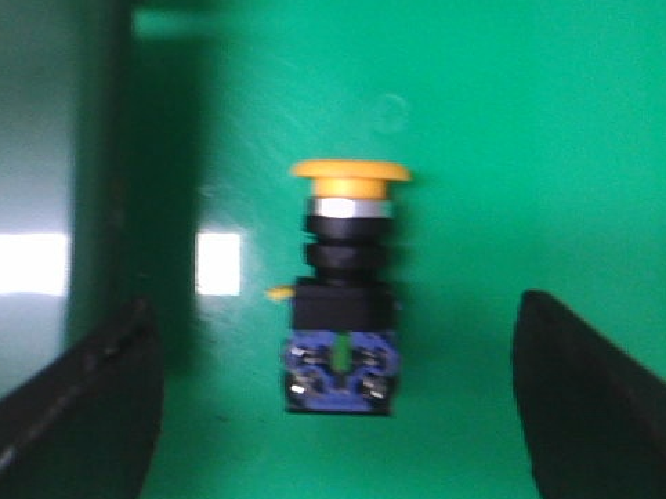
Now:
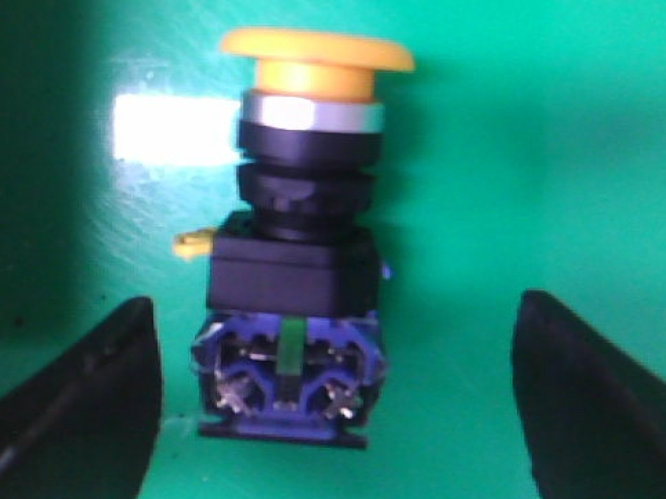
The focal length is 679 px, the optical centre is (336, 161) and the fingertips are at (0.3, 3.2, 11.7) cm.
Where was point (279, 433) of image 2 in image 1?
[336, 408]
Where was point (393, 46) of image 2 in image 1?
[397, 166]
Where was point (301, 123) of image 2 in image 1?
[345, 214]
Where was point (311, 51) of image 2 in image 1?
[348, 171]
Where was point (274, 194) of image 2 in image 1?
[328, 257]
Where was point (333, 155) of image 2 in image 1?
[365, 231]
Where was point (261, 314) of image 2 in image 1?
[322, 332]
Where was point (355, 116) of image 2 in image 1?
[377, 208]
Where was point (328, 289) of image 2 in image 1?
[364, 313]
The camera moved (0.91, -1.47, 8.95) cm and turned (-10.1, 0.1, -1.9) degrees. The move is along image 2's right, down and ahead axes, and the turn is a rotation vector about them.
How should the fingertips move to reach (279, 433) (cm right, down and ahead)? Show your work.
Match in image 1: (336, 408)
Lens distortion: small
Without the rotation = (336, 408) rotated by (10.1, -0.1, 1.9) degrees = (329, 279)
Parallax in y = 279 - 433 = -154 px
Pixels from centre = 279 - 161 = 118 px
Depth = (focal length × move down - pixels from centre × move ahead) / parallax = (679 × (-1.47) - 118 × 8.95) / (-154) = (-998.13 - 1056.1) / (-154) = -2054.23 / (-154) = 13.3 cm
Right of the camera = (x - centre x) × depth / focal length = (279 - 336) × 13.3 / 679 = -1.1 cm
Down from the camera = (y - centre y) × depth / focal length = (433 - 161) × 13.3 / 679 = 5.3 cm
Offset = (right, down, depth) - fingertips = (-1.1, 5.3, 13.3) - (0.3, 3.2, 11.7) = (-1.4, 2.1, 1.6) cm
Between the fingers? no
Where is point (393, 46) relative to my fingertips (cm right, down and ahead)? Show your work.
Match in image 1: (397, 166)
Lens distortion: small
Without the rotation = (397, 166) rotated by (10.1, -0.1, 1.9) degrees = (398, 47)
Parallax in x = 398 - 393 = 5 px, too small to triangulate
Estimated depth ≈ 13.7 cm
Right of the camera = (x - centre x) × depth / focal length = (393 - 336) × 13.7 / 679 = 1.2 cm
Down from the camera = (y - centre y) × depth / focal length = (46 - 161) × 13.7 / 679 = -2.3 cm
Offset = (right, down, depth) - fingertips = (1.2, -2.3, 13.7) - (0.3, 3.2, 11.7) = (0.9, -5.5, 2.0) cm
Between the fingers? no
